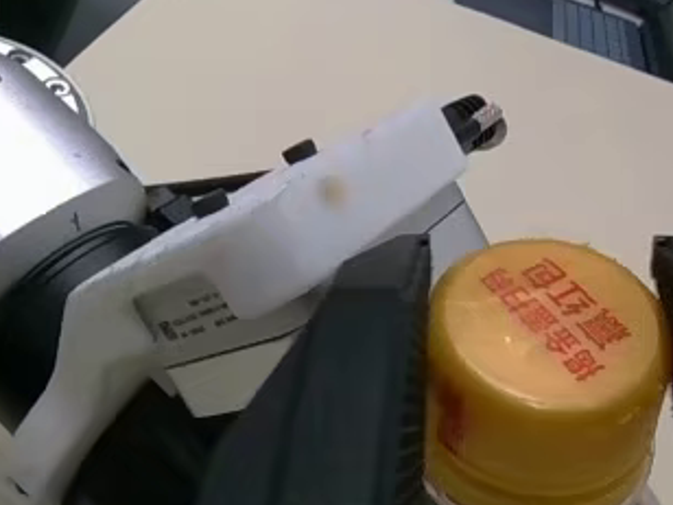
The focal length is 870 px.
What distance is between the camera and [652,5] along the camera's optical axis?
3.183ft

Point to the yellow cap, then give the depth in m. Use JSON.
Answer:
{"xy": [549, 361], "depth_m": 0.085}

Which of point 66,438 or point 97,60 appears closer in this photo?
point 66,438

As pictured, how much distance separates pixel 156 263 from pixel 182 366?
0.076 ft

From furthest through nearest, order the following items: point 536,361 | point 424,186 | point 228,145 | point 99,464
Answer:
point 228,145
point 99,464
point 424,186
point 536,361

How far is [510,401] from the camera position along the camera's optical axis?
3.21 inches

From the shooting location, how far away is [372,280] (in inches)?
3.25

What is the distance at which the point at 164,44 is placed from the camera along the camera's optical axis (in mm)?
470

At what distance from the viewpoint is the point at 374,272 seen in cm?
8.5

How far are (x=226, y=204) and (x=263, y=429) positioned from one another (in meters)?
0.06

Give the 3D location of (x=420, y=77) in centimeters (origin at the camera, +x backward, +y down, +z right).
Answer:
(-52.1, -10.8, 5.2)

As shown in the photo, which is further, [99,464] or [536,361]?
[99,464]

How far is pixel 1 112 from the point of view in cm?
19.0

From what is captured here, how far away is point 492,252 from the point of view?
0.322ft

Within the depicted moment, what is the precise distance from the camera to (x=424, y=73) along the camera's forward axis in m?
0.53

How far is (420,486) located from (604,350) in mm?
24

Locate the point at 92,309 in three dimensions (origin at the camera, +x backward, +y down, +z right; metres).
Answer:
(-0.137, 0.008, -0.036)

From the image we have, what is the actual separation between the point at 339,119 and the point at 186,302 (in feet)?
1.15
